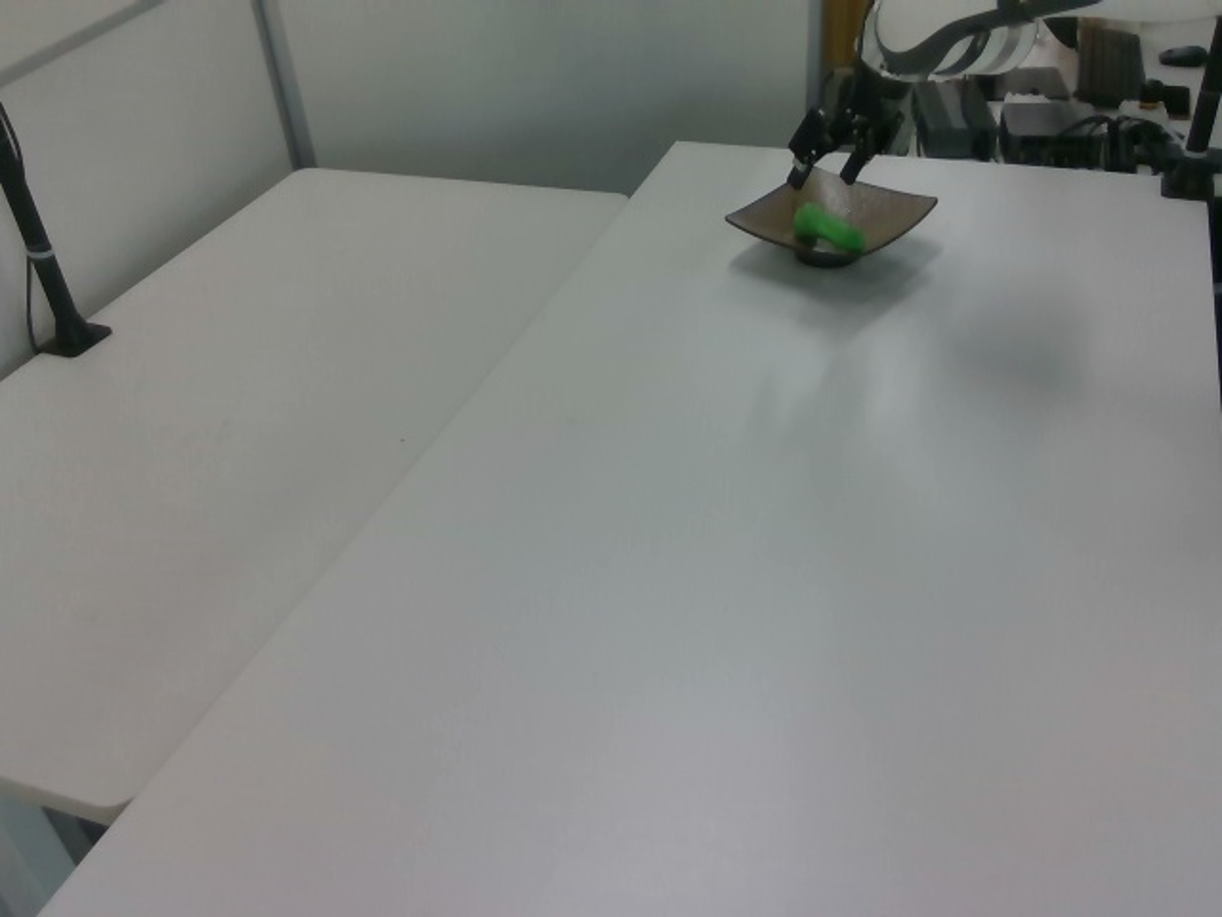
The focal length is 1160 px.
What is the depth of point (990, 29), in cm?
109.9
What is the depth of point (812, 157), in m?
1.386
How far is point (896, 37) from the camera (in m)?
1.157
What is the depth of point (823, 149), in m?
1.383
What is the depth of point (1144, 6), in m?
1.023
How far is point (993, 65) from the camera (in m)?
1.207
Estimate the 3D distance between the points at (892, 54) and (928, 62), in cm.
3.8
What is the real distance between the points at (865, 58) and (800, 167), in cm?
14.8
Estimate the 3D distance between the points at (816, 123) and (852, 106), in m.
0.045
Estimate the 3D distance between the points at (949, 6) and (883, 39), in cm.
7.7
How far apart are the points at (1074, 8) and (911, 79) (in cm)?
27.7
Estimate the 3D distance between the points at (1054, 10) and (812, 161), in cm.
37.7
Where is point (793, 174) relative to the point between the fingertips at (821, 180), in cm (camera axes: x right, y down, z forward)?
-4.2, 0.2, -3.8
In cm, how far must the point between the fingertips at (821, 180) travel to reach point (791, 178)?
5.6
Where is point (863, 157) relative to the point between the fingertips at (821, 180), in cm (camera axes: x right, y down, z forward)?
5.1, -2.7, -0.5
